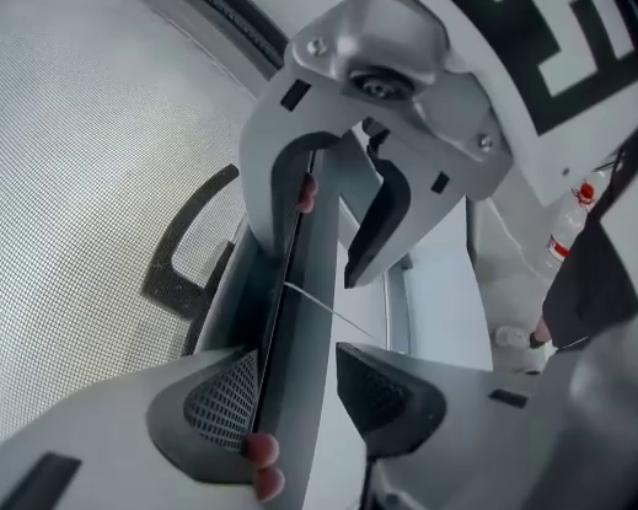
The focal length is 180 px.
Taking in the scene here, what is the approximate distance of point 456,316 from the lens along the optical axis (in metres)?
0.626

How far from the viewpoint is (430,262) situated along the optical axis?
795 mm

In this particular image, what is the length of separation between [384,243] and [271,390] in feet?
0.338

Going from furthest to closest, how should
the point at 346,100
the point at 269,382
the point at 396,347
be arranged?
the point at 396,347 → the point at 269,382 → the point at 346,100

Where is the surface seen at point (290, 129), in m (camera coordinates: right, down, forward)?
(-0.010, -0.050, 0.066)

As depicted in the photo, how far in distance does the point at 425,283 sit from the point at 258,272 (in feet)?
2.757

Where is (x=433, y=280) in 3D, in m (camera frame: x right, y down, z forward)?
(0.497, 0.109, 0.751)

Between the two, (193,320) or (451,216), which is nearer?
(193,320)

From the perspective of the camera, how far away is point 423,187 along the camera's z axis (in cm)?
7.7

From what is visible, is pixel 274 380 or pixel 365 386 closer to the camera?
pixel 365 386

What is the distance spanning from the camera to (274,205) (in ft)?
0.306

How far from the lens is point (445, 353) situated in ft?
1.919

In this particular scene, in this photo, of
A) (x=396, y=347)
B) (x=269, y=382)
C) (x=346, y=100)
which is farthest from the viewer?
(x=396, y=347)

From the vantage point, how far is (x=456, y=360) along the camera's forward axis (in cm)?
55.0

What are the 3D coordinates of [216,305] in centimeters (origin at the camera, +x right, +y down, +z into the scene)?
(-5.5, 2.7, 8.9)

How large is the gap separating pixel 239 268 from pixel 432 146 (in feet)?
0.366

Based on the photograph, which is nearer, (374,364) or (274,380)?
(374,364)

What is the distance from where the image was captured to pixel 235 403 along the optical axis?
56 millimetres

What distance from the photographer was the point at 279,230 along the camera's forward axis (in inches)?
3.98

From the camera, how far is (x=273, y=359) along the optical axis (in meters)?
0.094

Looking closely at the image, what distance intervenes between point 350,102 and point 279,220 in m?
0.066

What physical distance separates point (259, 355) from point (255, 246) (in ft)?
0.211
